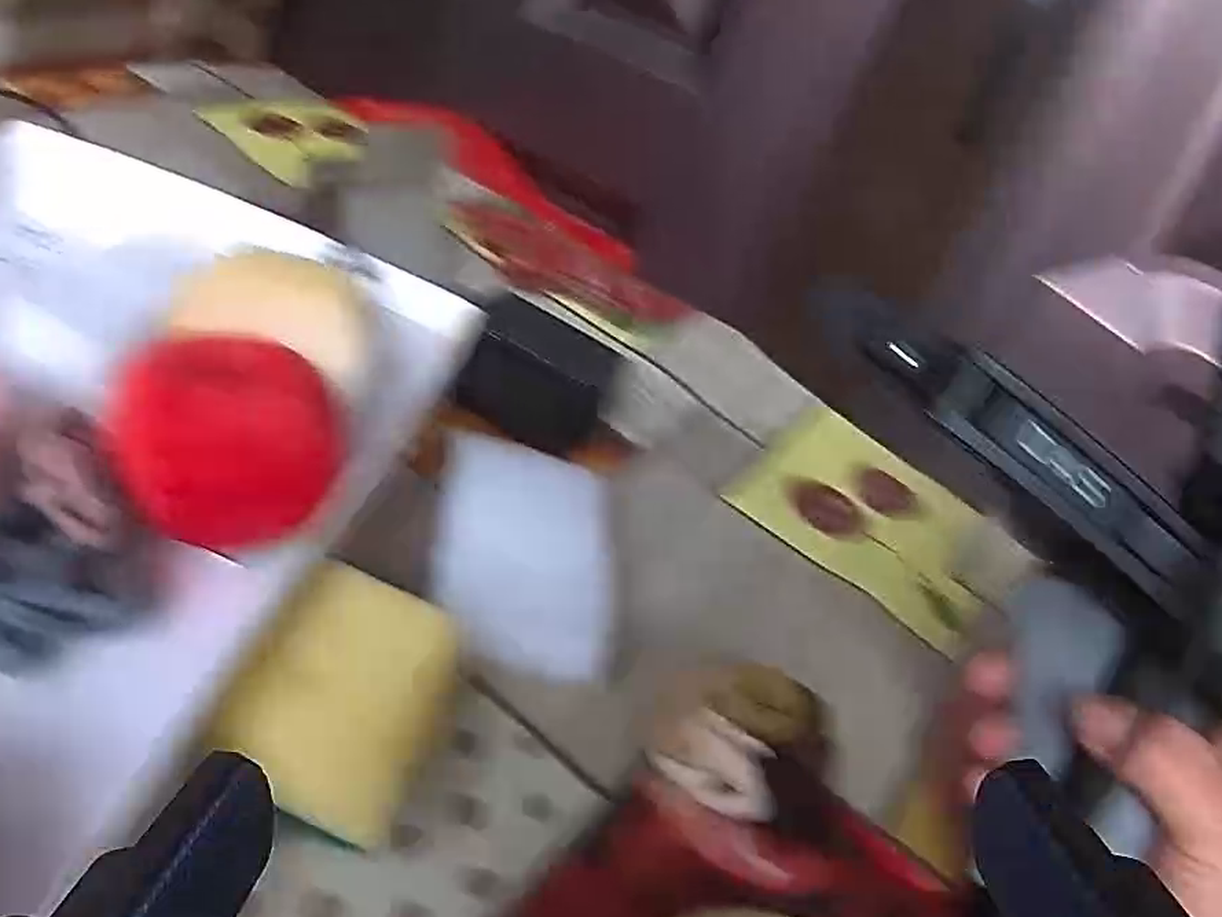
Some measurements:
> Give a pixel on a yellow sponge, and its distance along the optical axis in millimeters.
(345,697), 177 millimetres
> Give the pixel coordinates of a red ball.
(221,450)
